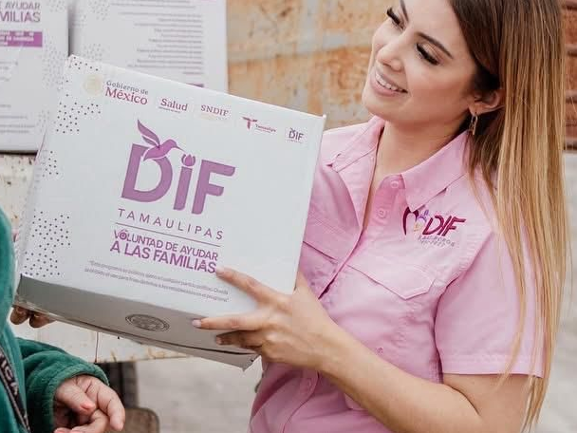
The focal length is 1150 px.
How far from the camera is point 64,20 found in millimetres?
2996

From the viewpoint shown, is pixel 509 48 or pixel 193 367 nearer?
pixel 509 48

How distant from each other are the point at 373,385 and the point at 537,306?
0.29 meters

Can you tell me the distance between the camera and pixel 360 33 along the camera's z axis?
3249 millimetres

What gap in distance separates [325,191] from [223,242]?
30cm

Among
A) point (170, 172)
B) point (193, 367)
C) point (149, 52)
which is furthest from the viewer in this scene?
point (193, 367)

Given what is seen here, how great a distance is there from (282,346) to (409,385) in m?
0.20

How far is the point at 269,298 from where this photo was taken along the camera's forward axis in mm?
1650

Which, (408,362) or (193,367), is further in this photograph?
(193,367)

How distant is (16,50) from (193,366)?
397cm

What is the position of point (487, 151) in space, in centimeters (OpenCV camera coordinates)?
(31, -10, 189)

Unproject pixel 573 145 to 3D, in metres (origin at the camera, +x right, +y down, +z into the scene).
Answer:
(0.76, -0.19, 3.22)

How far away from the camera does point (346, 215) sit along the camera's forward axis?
1.89 metres

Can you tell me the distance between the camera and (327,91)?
337cm

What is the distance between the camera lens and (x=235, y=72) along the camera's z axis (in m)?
3.92

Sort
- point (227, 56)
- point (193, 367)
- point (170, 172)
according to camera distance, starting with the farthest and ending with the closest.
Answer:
point (193, 367)
point (227, 56)
point (170, 172)

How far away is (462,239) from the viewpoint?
5.78 ft

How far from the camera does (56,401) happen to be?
5.40ft

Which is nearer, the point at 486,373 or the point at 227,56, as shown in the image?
the point at 486,373

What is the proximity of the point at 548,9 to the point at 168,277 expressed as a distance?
747mm

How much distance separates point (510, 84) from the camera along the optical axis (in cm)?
183

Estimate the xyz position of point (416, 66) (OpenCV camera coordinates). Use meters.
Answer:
(0.20, -0.24, 1.84)

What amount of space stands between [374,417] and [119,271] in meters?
0.45
